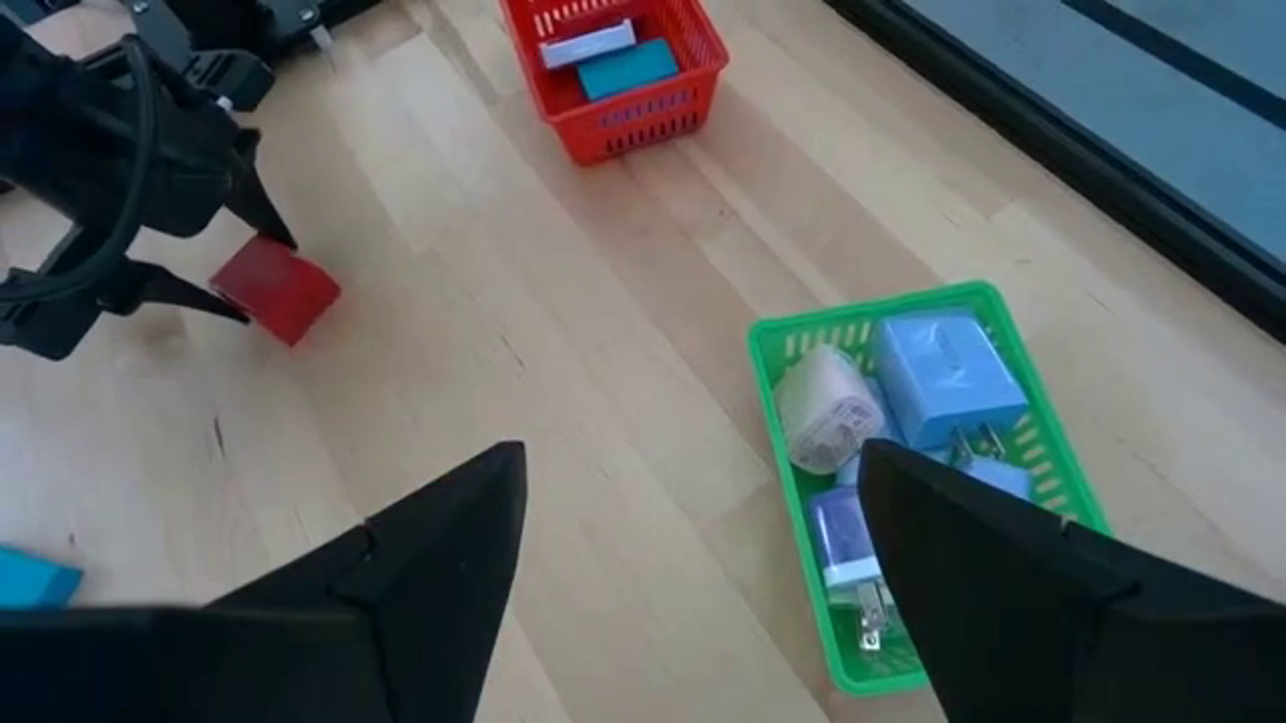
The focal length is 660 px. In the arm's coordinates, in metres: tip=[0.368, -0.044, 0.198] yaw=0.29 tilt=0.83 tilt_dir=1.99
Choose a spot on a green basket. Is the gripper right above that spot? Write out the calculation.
Green basket: pixel (869, 673)
Spot straight below the gripper: (731, 605)
Error right in the image ≈ 0.048 m
Error up in the image ≈ -0.029 m
Image right, in the arm's axes = (cos(yaw), sin(yaw)) = (cos(0.29), sin(0.29)) = (0.958, 0.286)
Image up, in the arm's axes = (-sin(yaw), cos(yaw)) = (-0.286, 0.958)
Move = error right × image right + error up × image up = 0.048 × (0.958, 0.286) + (-0.029) × (-0.286, 0.958) = (0.054, -0.014) m
New position = tip + move = (0.368, -0.044) + (0.054, -0.014) = (0.422, -0.058) m
Distance to move = √(0.054² + (-0.014)²) = 0.056 m
Lined up (within 0.02 m)? 0.056 ≥ 0.02, so no
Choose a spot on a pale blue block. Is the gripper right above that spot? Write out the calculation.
Pale blue block: pixel (953, 388)
Spot straight below the gripper: (731, 605)
Error right in the image ≈ 0.097 m
Error up in the image ≈ 0.076 m
Image right, in the arm's axes = (cos(yaw), sin(yaw)) = (cos(0.29), sin(0.29)) = (0.958, 0.286)
Image up, in the arm's axes = (-sin(yaw), cos(yaw)) = (-0.286, 0.958)
Move = error right × image right + error up × image up = 0.097 × (0.958, 0.286) + 0.076 × (-0.286, 0.958) = (0.071, 0.101) m
New position = tip + move = (0.368, -0.044) + (0.071, 0.101) = (0.439, 0.057) m
Distance to move = √(0.071² + 0.101²) = 0.123 m
Lined up (within 0.02 m)? 0.123 ≥ 0.02, so no
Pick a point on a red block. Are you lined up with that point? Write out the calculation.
Red block: pixel (270, 282)
Spot straight below the gripper: (731, 605)
Error right in the image ≈ -0.254 m
Error up in the image ≈ 0.176 m
Image right, in the arm's axes = (cos(yaw), sin(yaw)) = (cos(0.29), sin(0.29)) = (0.958, 0.286)
Image up, in the arm's axes = (-sin(yaw), cos(yaw)) = (-0.286, 0.958)
Move = error right × image right + error up × image up = -0.254 × (0.958, 0.286) + 0.176 × (-0.286, 0.958) = (-0.294, 0.096) m
New position = tip + move = (0.368, -0.044) + (-0.294, 0.096) = (0.074, 0.052) m
Distance to move = √((-0.294)² + 0.096²) = 0.309 m
Lined up (within 0.02 m)? 0.309 ≥ 0.02, so no
